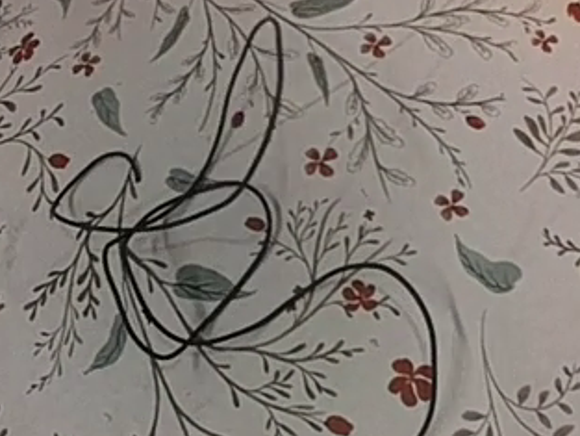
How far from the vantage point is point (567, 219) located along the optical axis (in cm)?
22.2

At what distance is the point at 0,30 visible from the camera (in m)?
0.320

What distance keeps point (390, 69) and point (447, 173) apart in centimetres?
5.5

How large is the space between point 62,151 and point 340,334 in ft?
0.498

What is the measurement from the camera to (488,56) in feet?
0.846

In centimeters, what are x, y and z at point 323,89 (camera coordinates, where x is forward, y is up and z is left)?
(26.4, 5.4, -1.4)

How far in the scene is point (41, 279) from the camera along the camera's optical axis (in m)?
0.250

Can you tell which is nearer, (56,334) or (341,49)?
(56,334)

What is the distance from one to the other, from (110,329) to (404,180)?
0.128 metres

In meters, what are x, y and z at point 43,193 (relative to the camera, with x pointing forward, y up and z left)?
(0.267, 0.011, 0.110)

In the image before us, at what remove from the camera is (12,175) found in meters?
0.275

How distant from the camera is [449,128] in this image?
0.246 m

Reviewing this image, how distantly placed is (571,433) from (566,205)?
0.086 metres

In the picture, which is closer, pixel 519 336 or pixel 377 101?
pixel 519 336

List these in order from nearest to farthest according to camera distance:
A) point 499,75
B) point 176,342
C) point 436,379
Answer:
point 436,379 → point 176,342 → point 499,75

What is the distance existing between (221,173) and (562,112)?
14.3 centimetres

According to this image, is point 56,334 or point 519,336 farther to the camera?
point 56,334

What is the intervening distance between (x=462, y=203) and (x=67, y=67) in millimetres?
200

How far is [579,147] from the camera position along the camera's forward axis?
23.3 cm

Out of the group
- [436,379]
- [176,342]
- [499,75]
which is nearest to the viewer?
[436,379]

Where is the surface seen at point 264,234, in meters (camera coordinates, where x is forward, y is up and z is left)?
(0.241, -0.006, 0.010)

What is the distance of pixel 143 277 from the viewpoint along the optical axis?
0.795 feet

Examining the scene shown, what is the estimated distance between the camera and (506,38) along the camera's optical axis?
260 millimetres
